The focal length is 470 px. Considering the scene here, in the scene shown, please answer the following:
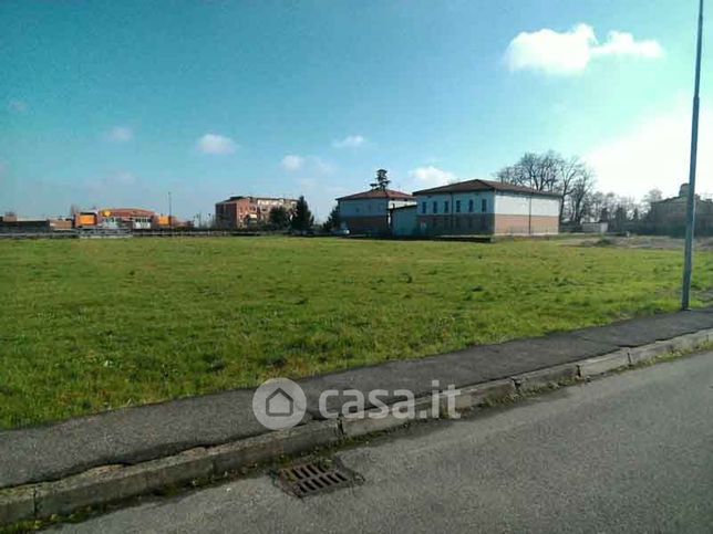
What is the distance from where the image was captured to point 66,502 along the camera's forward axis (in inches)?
125

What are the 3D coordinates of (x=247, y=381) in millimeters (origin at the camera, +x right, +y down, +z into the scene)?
(-1242, 1311, 5402)

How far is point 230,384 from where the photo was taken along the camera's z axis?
5.32 meters

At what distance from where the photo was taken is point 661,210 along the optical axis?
246ft

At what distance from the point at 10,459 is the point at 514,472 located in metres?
3.78

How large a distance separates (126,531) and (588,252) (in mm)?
35935

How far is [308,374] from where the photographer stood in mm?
5754

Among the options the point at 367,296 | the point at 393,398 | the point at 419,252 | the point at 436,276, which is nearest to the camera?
the point at 393,398

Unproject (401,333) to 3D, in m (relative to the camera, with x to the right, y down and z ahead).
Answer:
(0.73, 1.09, 7.76)

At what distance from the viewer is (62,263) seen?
2139 centimetres

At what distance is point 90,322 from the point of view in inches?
337

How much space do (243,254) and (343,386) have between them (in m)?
24.1

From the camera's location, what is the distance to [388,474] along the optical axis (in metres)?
3.67

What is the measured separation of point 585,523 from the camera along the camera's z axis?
302 centimetres

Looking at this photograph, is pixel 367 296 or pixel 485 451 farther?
pixel 367 296

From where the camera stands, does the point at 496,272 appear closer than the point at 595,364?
No

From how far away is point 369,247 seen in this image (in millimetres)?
39469

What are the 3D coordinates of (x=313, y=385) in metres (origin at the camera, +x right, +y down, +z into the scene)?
(-0.48, 1.32, 5.30)

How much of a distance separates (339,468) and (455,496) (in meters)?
0.96

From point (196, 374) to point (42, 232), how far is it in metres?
69.7

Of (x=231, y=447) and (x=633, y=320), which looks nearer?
(x=231, y=447)

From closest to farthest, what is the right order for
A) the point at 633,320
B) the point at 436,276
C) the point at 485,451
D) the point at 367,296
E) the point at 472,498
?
the point at 472,498
the point at 485,451
the point at 633,320
the point at 367,296
the point at 436,276

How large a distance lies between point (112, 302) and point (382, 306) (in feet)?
20.0
